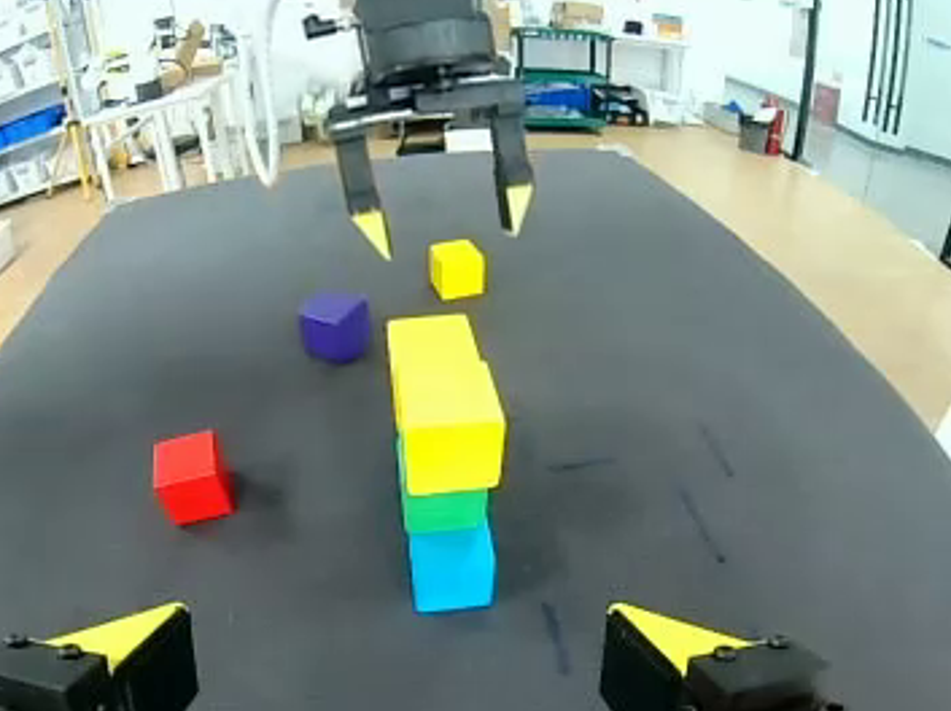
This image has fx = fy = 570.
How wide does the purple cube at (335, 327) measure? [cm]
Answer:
~4.2 cm.
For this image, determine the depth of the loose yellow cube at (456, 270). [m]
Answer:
~0.382 m.
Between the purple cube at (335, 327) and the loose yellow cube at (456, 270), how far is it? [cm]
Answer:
~10.5 cm.
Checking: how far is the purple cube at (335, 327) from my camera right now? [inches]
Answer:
~12.8 in.
